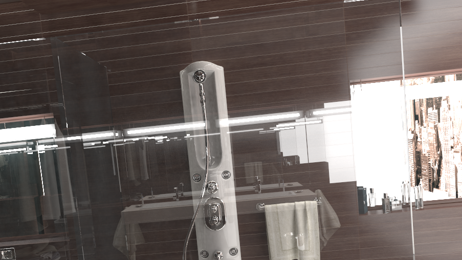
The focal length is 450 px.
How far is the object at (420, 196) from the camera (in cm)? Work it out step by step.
Edge pixels: (420, 181), (421, 208)
True size ≈ 18.8 cm
Size in the image = √((421 − 420)² + (208 − 181)²) = 27 px
Depth = focal length × true size ÷ size in the image = 450 × 18.8 ÷ 27 = 313.3 cm
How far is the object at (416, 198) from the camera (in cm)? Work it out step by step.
Edge pixels: (415, 186), (417, 209)
True size ≈ 16.5 cm
Size in the image = √((417 − 415)² + (209 − 186)²) = 23 px
Depth = focal length × true size ÷ size in the image = 450 × 16.5 ÷ 23 = 322.8 cm
